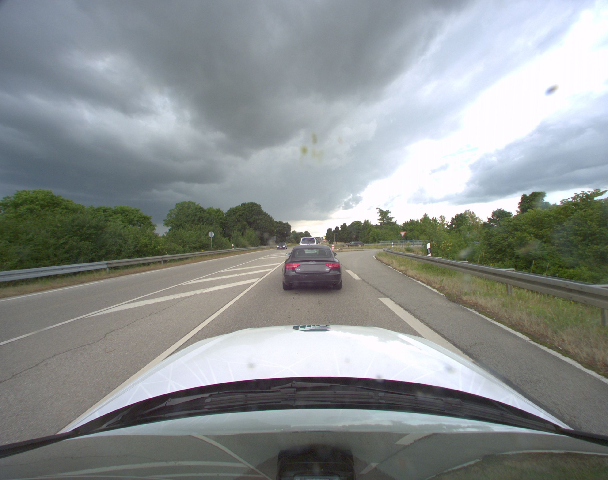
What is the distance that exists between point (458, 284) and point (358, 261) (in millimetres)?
9938

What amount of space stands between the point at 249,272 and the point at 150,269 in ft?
20.1

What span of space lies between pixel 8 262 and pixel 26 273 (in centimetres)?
245

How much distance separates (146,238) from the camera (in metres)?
15.9

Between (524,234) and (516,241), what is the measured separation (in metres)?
0.86

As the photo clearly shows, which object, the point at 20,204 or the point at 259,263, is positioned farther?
the point at 20,204

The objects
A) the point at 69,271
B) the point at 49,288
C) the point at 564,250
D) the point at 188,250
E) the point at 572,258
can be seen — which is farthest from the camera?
the point at 188,250

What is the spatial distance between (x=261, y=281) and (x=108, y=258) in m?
10.2

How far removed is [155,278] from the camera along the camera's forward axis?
1002cm

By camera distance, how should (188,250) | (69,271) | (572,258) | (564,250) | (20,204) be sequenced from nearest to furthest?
(69,271), (572,258), (564,250), (188,250), (20,204)

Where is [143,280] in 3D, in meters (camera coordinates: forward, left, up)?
(9.32, 6.74, -1.71)

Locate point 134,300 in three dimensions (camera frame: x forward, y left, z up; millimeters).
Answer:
(6093, 4653, -1641)

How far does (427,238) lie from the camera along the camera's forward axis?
24.1 meters

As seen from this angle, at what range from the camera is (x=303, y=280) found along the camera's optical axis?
620 centimetres

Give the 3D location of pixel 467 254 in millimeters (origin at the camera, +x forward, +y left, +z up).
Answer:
(27480, -19223, -1886)

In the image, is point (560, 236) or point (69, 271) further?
point (560, 236)

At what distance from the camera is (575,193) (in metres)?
12.9

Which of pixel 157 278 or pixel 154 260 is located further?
pixel 154 260

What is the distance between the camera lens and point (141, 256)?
50.1 ft

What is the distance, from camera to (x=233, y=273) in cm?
1102

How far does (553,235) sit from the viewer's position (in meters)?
13.3

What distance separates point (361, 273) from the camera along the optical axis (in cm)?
1024

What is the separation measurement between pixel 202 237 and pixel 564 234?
26.5 m
